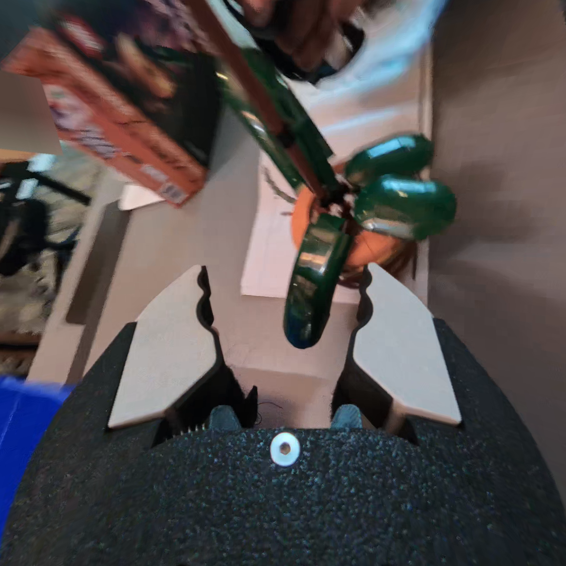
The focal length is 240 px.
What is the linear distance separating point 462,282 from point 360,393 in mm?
150

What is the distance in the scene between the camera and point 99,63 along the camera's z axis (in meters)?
0.24

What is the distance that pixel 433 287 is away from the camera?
0.18m

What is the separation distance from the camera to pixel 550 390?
0.452 feet

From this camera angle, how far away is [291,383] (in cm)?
21.4

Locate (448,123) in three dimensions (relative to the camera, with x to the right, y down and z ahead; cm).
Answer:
(14.3, -13.8, 20.9)

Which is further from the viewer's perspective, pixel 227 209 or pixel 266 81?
pixel 227 209

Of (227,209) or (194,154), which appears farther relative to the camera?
(194,154)

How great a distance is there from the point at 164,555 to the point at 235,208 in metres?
0.31

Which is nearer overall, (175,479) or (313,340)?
(175,479)

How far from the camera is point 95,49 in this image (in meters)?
0.24

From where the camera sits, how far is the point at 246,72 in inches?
3.07

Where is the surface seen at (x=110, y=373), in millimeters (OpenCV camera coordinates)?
(-49, 26, 71)

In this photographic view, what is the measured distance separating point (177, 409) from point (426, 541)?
55mm

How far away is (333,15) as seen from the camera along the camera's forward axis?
0.16 metres

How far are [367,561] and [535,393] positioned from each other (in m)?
0.17

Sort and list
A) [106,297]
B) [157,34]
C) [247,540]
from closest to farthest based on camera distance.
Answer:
[247,540] → [157,34] → [106,297]

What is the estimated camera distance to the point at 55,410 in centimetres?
30.4

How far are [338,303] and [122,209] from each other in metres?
0.47

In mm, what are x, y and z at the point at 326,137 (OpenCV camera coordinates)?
(48, -161, 268)

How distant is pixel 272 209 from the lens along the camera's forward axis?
281mm

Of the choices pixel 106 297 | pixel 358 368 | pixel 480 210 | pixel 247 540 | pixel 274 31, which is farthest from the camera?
pixel 106 297

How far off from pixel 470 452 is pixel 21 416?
422 mm
